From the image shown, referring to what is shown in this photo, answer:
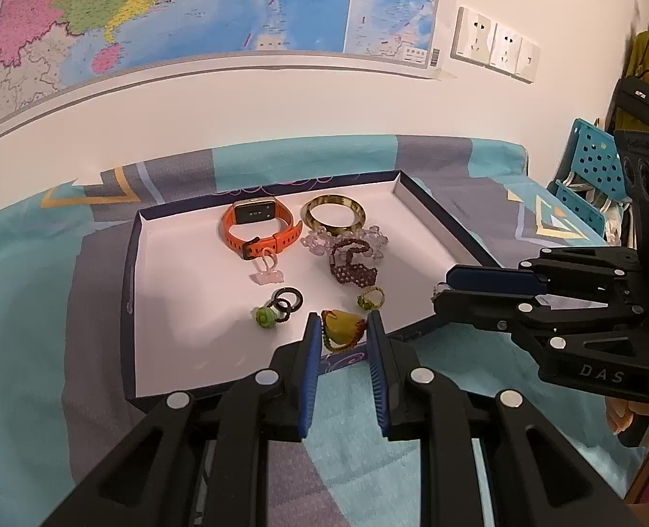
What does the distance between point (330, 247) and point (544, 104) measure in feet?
2.099

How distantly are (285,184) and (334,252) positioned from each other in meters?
0.092

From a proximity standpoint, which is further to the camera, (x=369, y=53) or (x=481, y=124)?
(x=481, y=124)

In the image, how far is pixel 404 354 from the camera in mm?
92

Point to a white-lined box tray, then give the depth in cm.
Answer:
(187, 310), 20.8 cm

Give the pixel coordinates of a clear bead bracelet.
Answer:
[374,241]

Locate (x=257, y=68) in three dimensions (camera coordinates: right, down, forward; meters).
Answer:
(-0.079, -0.216, 0.271)

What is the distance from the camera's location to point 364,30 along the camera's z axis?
0.274 metres

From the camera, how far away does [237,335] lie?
199mm

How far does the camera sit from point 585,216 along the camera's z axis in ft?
1.995

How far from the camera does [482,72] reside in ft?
1.197

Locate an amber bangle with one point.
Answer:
[334,217]

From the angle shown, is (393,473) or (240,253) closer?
(393,473)

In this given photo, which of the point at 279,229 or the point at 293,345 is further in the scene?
the point at 279,229

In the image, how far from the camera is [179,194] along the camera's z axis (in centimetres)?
31.5

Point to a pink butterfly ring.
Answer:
(268, 272)

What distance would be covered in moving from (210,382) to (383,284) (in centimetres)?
15.7

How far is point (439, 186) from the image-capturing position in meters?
0.365

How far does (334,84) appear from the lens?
317 millimetres

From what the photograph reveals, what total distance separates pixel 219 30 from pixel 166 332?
0.966 ft

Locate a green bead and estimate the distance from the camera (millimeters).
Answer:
[265,317], 203 millimeters

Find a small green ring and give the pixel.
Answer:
(371, 298)

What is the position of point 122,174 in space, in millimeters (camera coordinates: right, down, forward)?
(-235, -97, 270)
